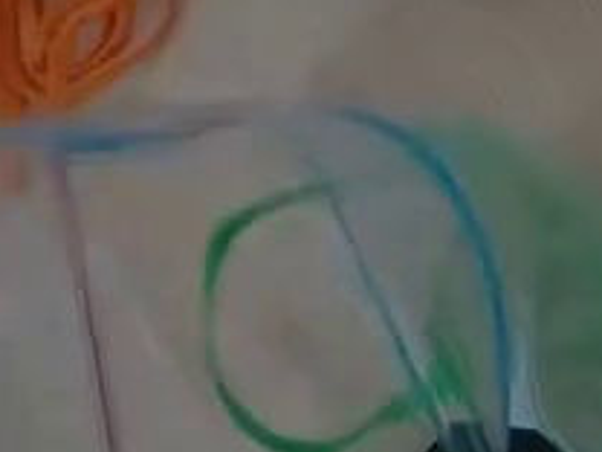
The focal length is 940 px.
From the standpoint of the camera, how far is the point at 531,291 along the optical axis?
0.252 m

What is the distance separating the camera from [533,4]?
0.252 meters

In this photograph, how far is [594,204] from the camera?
0.248 m

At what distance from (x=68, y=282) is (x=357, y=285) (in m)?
0.100

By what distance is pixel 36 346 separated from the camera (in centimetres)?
32.2

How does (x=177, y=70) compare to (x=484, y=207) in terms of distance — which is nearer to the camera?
(x=484, y=207)

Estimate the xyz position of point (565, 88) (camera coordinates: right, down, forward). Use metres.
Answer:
(0.071, -0.037, 0.250)

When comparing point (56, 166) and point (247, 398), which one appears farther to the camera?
point (56, 166)

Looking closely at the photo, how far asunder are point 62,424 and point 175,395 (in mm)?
45

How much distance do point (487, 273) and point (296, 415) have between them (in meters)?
0.075

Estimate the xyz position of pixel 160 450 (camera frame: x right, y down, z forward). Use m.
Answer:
(-0.045, 0.073, 0.306)

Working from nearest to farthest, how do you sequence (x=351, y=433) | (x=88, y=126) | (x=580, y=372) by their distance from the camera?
(x=580, y=372), (x=351, y=433), (x=88, y=126)

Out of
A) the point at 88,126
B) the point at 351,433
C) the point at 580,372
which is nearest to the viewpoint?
the point at 580,372

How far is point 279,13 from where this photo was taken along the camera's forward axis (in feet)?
0.924

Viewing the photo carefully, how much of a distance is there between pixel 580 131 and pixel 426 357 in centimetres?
7.6

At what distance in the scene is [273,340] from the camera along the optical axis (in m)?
0.288

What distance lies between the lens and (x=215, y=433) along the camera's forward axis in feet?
0.975

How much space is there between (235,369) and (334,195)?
0.207 ft

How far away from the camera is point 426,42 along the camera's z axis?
0.264 meters

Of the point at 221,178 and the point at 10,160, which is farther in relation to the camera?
the point at 10,160

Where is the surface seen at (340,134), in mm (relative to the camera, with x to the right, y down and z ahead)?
(12, -26, 276)

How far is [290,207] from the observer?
283mm

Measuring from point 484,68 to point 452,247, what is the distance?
5.0 centimetres
